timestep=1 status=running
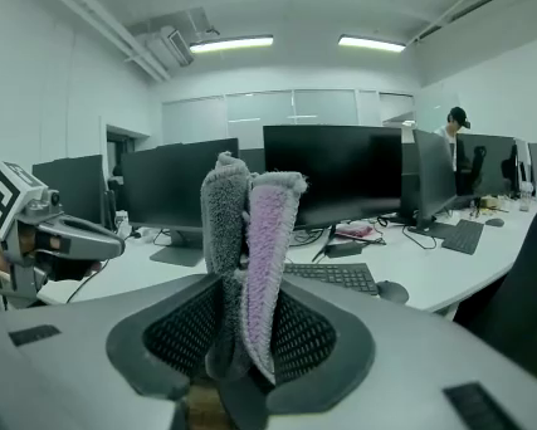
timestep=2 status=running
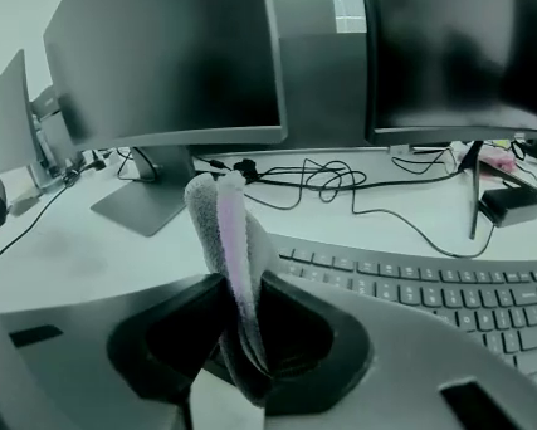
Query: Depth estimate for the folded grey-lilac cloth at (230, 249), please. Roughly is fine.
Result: 3 in
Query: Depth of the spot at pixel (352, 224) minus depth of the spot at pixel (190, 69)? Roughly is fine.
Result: 4 in
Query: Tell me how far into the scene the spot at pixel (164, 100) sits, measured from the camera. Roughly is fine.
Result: 7 in
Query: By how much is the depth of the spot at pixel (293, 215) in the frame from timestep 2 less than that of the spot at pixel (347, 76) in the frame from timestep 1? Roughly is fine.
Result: 102 in
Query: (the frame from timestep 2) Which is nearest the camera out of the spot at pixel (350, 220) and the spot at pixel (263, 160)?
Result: the spot at pixel (350, 220)
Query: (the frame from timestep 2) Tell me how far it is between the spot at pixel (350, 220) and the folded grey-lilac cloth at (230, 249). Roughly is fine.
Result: 8 in
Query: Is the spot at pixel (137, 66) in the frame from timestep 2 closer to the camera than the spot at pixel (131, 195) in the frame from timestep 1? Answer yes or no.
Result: yes
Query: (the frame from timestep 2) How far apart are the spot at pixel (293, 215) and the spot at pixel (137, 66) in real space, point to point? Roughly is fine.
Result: 11 in
